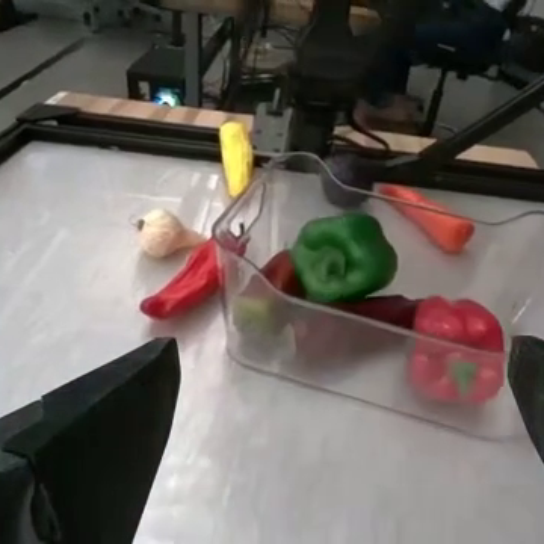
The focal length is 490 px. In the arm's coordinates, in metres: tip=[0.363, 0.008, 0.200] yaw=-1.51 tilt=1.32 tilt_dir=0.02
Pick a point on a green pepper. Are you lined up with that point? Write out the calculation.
Green pepper: pixel (343, 251)
Where the gripper would land if lowered vertically: below the image
Error right in the image ≈ 0.039 m
Error up in the image ≈ 0.238 m
Image right, in the arm's axes = (cos(yaw), sin(yaw)) = (cos(-1.51), sin(-1.51)) = (0.061, -0.998)
Image up, in the arm's axes = (-sin(yaw), cos(yaw)) = (0.998, 0.061)
Move = error right × image right + error up × image up = 0.039 × (0.061, -0.998) + 0.238 × (0.998, 0.061) = (0.240, -0.024) m
Target = tip + move = (0.363, 0.008) + (0.240, -0.024) = (0.603, -0.016) m
Distance to move = √(0.240² + (-0.024)²) = 0.241 m
Lined up (within 0.02 m)? 0.241 ≥ 0.02, so no
